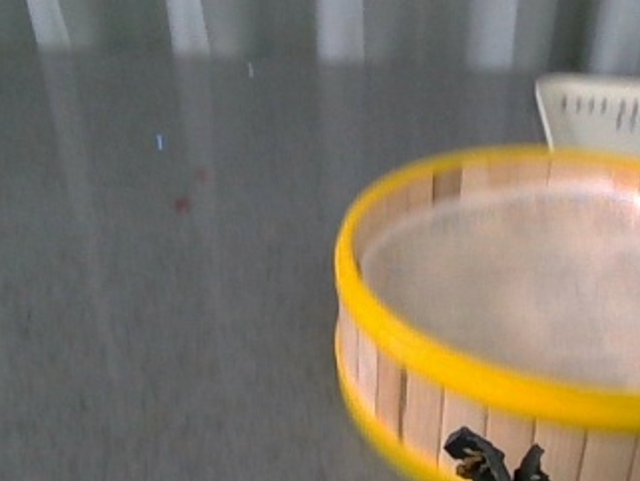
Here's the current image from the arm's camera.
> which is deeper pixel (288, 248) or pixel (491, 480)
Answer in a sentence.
That would be pixel (288, 248).
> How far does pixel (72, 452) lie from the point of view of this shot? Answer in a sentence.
Pixel (72, 452) sits about 33.0 centimeters away.
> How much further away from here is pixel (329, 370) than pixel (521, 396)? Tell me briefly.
Close to 11.6 centimeters.
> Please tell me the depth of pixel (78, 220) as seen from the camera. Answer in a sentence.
Pixel (78, 220) sits about 51.5 centimeters away.
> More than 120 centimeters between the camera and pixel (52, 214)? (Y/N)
N
